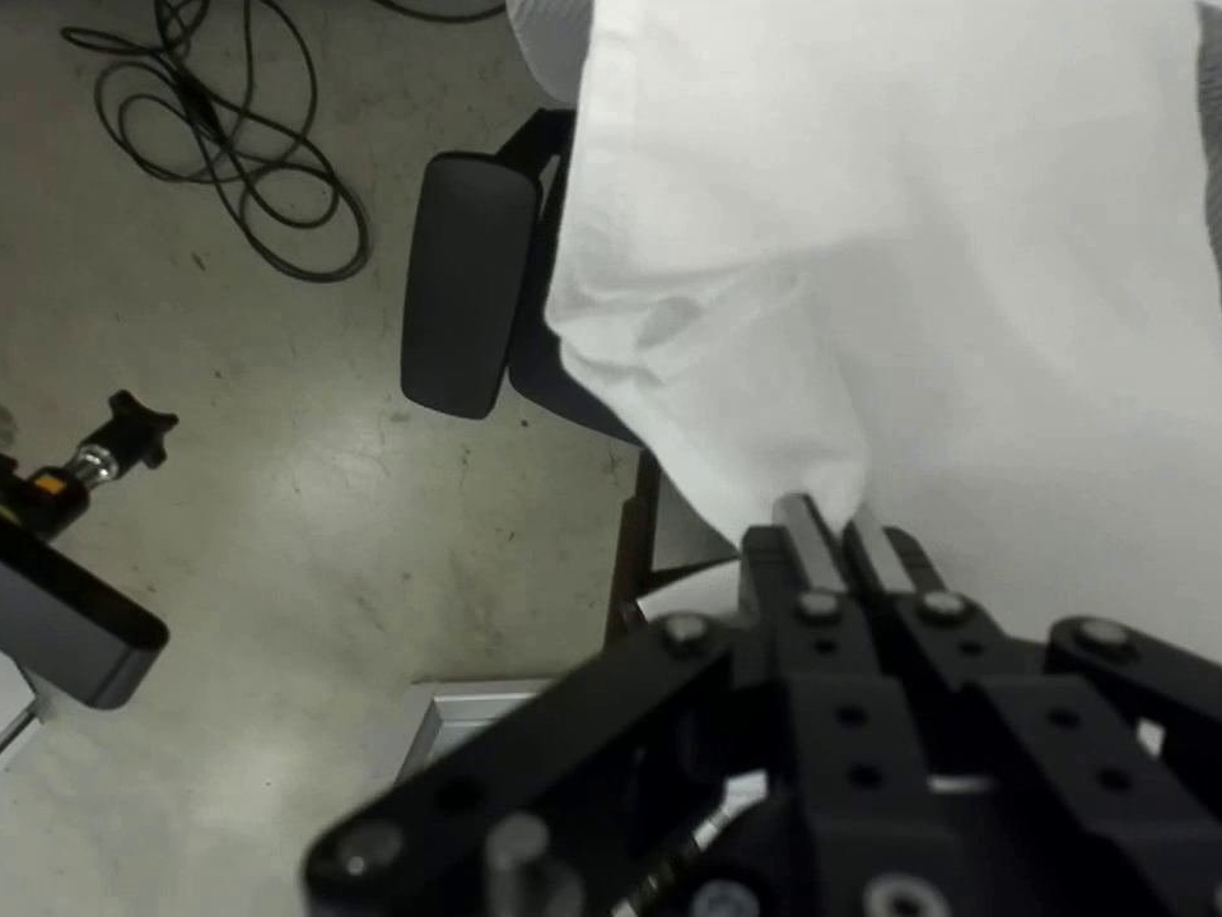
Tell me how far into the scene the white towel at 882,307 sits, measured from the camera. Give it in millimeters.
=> 190
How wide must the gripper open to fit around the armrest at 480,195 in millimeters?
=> 96
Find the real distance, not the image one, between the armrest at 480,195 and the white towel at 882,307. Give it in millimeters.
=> 615
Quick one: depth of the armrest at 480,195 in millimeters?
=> 749
